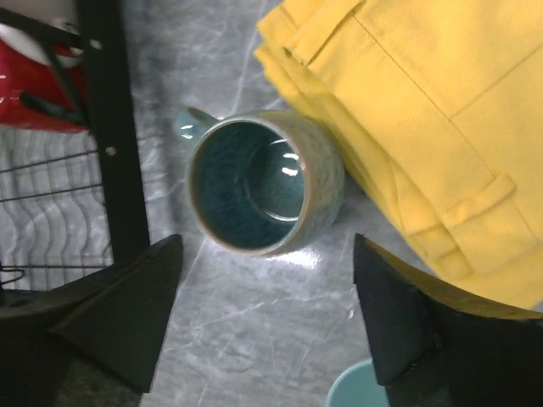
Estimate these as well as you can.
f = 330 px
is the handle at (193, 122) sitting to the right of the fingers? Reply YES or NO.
NO
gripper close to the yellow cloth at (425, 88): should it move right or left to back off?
Left
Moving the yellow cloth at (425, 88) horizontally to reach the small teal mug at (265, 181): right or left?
Left
